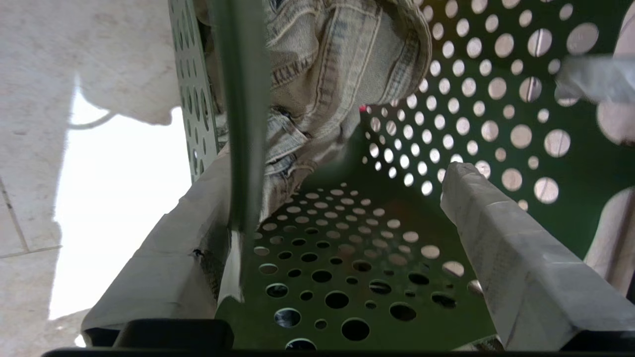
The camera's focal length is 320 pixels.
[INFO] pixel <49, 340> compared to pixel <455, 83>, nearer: pixel <455, 83>
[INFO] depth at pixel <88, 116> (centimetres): 40.3
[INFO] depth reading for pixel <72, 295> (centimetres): 45.6
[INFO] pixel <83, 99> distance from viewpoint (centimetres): 39.6
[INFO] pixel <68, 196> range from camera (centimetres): 42.0
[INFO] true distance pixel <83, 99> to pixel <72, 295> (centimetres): 27.7
